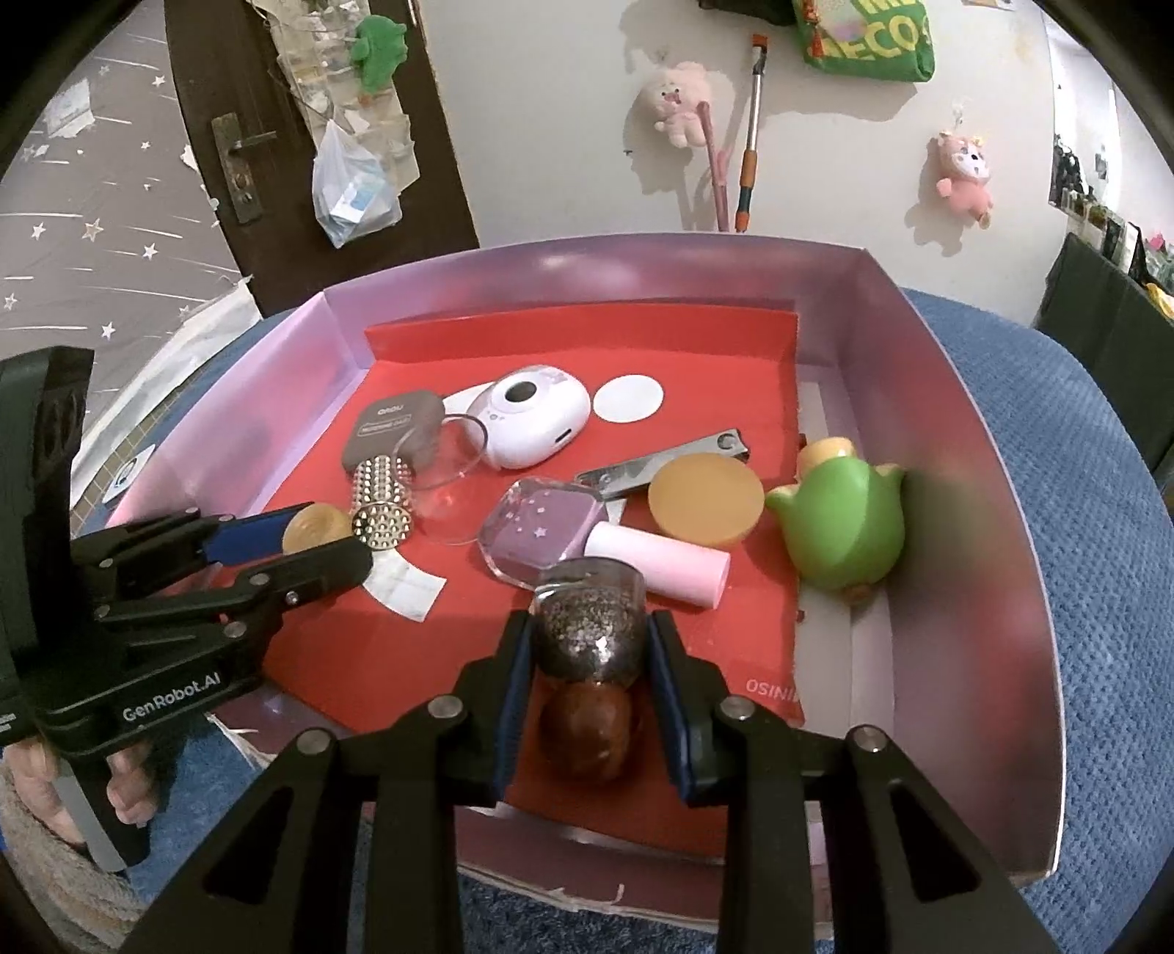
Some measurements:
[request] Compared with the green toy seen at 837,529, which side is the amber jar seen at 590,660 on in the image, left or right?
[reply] Left.
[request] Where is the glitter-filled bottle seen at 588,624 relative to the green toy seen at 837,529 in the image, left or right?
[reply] Left.
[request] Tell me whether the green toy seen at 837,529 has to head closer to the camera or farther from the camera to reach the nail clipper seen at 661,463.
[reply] Farther.
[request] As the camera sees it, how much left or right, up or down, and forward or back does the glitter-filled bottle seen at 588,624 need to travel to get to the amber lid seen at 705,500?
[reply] 0.037 meters to the right, 0.031 meters up, 0.031 meters forward.
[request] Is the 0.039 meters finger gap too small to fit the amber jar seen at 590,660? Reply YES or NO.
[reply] NO.
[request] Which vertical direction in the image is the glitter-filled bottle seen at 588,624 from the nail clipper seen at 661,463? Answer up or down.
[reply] Down.
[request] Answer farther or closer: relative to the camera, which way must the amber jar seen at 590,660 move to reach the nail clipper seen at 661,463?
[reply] Farther.
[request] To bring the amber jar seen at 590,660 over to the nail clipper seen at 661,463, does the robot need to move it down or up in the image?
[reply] Up.
